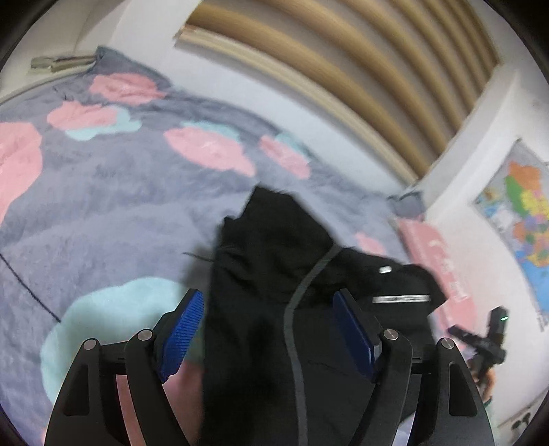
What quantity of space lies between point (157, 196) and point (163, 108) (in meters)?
0.386

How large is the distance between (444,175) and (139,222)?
4.494ft

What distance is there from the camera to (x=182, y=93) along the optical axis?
56.7 centimetres

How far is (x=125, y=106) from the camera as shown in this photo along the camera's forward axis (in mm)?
389

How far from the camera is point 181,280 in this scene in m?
0.215

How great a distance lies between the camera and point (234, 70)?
1.917ft

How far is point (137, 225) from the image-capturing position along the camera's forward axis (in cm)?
22.2

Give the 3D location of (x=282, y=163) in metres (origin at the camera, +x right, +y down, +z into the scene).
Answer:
(0.037, -0.218, 0.649)

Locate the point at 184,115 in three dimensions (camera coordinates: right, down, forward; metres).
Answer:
(-0.244, -0.333, 0.504)

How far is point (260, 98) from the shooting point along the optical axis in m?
0.679

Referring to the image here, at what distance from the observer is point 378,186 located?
1.042 m

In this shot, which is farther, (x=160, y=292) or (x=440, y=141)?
(x=440, y=141)

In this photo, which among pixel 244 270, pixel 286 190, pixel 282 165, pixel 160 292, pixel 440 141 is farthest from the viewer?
pixel 440 141

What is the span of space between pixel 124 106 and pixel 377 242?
0.902 meters

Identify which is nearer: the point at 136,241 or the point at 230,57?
the point at 136,241

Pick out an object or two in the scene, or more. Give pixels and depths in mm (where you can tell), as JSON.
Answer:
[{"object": "grey floral bedspread", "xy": [119, 206], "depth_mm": 220}, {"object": "map poster", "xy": [525, 219]}, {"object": "slatted wooden blind", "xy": [343, 68], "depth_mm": 592}]

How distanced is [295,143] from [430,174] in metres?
0.852

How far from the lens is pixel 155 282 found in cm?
19.3
